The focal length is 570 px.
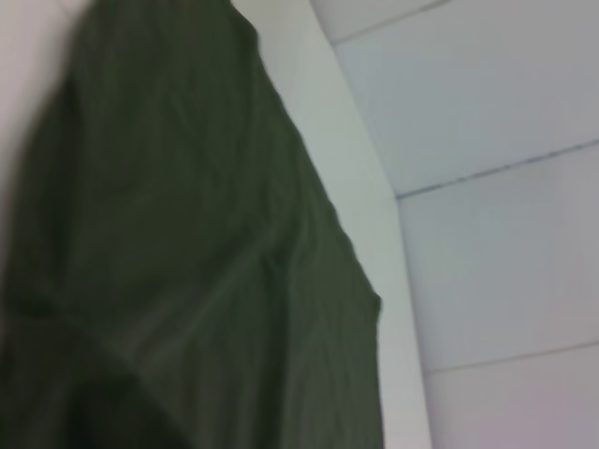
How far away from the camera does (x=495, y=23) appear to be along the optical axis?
2.934 ft

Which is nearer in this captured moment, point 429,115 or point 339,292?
point 339,292

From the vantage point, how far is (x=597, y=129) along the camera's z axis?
1.049 m

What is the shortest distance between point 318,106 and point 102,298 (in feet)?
1.790

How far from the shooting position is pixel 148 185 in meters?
0.294

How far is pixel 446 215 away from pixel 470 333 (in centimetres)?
25.2

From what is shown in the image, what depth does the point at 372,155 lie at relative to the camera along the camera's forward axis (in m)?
1.054

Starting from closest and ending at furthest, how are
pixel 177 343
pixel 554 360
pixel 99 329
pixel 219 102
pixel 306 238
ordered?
pixel 99 329
pixel 177 343
pixel 219 102
pixel 306 238
pixel 554 360

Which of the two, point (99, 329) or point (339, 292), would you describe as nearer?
point (99, 329)

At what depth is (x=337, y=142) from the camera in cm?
78.7

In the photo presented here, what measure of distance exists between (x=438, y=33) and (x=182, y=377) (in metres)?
0.787

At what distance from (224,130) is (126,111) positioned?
0.125 metres

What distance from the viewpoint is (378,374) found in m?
0.664

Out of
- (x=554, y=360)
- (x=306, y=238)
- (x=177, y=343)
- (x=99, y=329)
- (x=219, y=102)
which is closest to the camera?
(x=99, y=329)

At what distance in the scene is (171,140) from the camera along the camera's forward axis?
1.096 feet

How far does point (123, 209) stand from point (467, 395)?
0.804 m

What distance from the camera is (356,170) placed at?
869 mm

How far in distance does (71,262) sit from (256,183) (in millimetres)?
240

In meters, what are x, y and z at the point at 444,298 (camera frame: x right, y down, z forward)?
(0.273, 0.128, 1.037)

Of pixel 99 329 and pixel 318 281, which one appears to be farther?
pixel 318 281

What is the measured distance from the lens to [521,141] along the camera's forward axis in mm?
1074

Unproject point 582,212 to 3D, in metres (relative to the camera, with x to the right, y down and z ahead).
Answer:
(0.508, -0.027, 1.012)

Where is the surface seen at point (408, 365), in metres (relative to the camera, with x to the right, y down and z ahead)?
(0.175, 0.209, 0.873)
